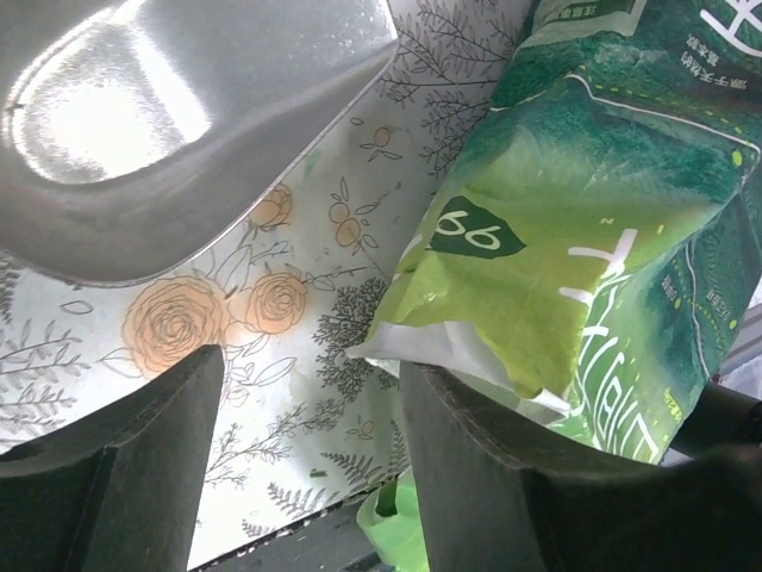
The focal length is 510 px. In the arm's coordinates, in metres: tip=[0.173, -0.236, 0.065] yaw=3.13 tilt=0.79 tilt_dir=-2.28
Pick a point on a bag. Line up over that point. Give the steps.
Bag: pixel (585, 259)
Spot straight below the gripper: (230, 302)
Gap right in the picture ≈ 0.064 m
Gap up in the picture ≈ 0.030 m
Picture right, in the arm's axes = (cos(yaw), sin(yaw)) = (cos(3.13), sin(3.13)) = (-1.000, 0.012)
Picture up, in the arm's axes = (-sin(yaw), cos(yaw)) = (-0.012, -1.000)
Move = gap right × picture right + gap up × picture up = 0.064 × (-1.000, 0.012) + 0.030 × (-0.012, -1.000) = (-0.064, -0.029) m
Goal = tip + move = (0.173, -0.236) + (-0.064, -0.029) = (0.109, -0.265) m
Length of the move = √((-0.064)² + (-0.029)²) = 0.070 m
Lined up already (within 0.02 m)? 0.070 ≥ 0.02, so no
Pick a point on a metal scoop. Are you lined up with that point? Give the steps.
Metal scoop: pixel (114, 118)
Spot straight below the gripper: (230, 302)
Gap right in the picture ≈ -0.036 m
Gap up in the picture ≈ 0.067 m
Picture right, in the arm's axes = (cos(yaw), sin(yaw)) = (cos(3.13), sin(3.13)) = (-1.000, 0.012)
Picture up, in the arm's axes = (-sin(yaw), cos(yaw)) = (-0.012, -1.000)
Move = gap right × picture right + gap up × picture up = -0.036 × (-1.000, 0.012) + 0.067 × (-0.012, -1.000) = (0.035, -0.067) m
Goal = tip + move = (0.173, -0.236) + (0.035, -0.067) = (0.208, -0.303) m
Length of the move = √(0.035² + (-0.067)²) = 0.076 m
Lined up (within 0.02 m)? 0.076 ≥ 0.02, so no
